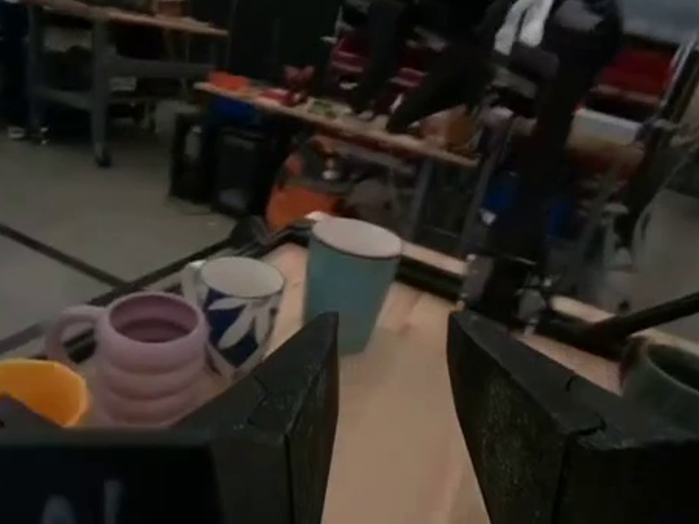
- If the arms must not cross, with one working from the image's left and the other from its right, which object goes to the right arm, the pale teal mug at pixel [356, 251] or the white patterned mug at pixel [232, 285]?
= the pale teal mug
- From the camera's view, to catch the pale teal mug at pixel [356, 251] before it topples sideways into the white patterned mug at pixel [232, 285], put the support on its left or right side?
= left
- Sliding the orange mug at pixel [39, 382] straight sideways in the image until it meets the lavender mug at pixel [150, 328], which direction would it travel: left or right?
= right
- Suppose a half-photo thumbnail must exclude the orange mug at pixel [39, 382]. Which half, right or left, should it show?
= right
